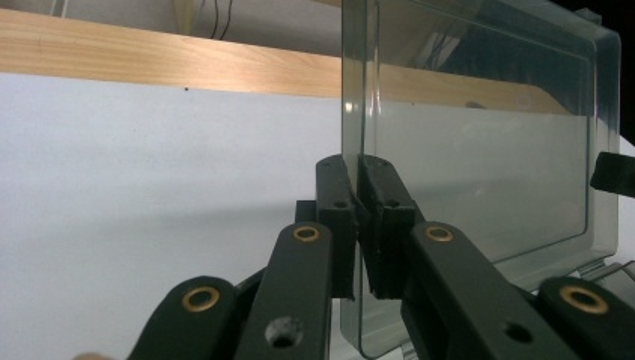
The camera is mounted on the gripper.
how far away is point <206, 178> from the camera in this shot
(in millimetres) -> Roughly 173 millimetres.
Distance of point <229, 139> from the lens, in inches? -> Roughly 7.8 inches.
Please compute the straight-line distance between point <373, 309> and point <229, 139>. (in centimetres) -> Roughly 13.3 centimetres.
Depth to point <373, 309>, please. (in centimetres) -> Roughly 10.9 centimetres.
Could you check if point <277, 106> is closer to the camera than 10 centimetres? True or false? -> False.
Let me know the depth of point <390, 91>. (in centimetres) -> Roughly 16.0 centimetres.
